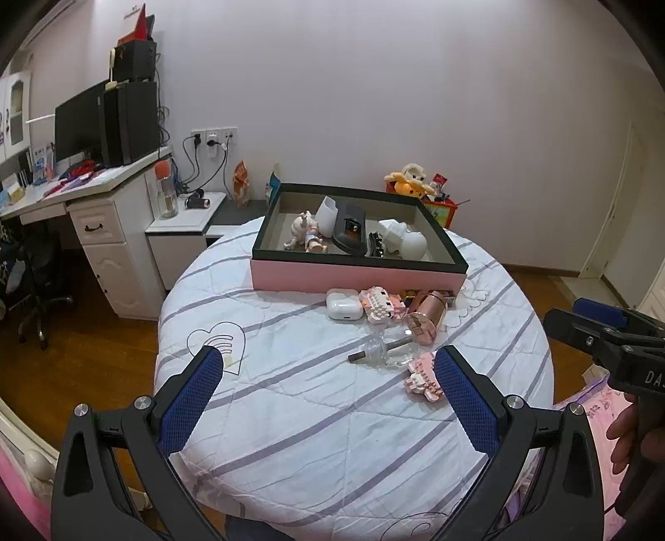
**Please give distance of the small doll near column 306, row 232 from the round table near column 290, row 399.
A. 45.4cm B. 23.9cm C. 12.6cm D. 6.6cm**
B. 23.9cm

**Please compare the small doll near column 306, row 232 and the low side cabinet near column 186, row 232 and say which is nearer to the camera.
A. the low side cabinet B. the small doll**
B. the small doll

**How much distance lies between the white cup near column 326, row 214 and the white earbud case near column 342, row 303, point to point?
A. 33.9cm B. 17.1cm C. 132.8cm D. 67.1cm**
B. 17.1cm

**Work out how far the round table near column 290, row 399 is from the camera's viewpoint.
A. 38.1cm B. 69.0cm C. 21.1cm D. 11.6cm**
C. 21.1cm

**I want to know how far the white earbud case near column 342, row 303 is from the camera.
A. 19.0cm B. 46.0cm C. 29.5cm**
C. 29.5cm

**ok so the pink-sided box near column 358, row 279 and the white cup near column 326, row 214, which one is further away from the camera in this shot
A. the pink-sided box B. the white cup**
B. the white cup

